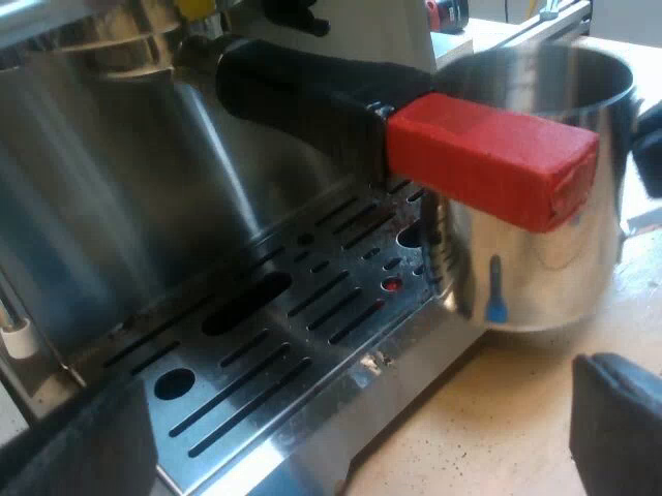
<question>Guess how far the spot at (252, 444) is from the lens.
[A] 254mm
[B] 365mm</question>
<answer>A</answer>
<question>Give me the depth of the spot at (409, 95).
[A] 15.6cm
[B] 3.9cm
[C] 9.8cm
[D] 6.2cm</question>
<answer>A</answer>
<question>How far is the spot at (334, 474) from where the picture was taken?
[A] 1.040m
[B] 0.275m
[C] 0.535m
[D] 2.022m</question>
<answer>B</answer>
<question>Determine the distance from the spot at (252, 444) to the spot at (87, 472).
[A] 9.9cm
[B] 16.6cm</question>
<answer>B</answer>
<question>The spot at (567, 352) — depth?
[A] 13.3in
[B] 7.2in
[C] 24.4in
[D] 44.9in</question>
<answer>A</answer>
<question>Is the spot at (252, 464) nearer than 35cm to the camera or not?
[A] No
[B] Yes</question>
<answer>B</answer>
